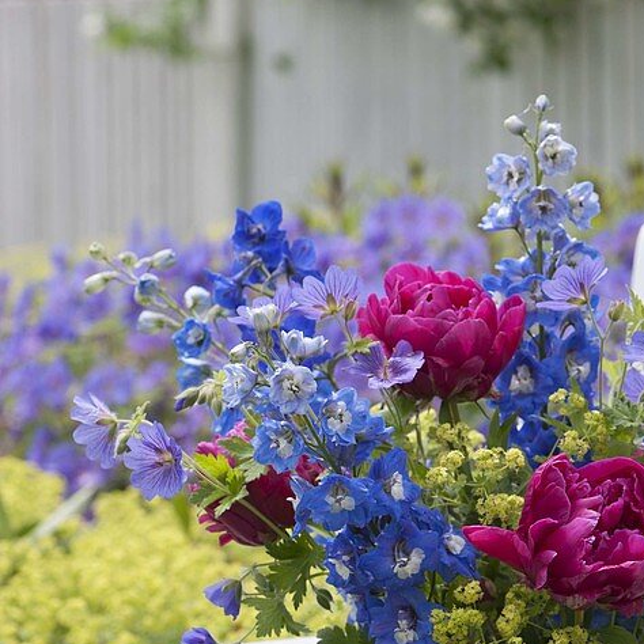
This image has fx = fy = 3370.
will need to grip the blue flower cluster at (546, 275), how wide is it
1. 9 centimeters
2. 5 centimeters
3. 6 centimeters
3
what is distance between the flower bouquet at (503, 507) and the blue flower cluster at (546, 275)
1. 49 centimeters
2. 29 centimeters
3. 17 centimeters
3
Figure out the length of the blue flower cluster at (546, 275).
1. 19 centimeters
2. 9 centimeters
1
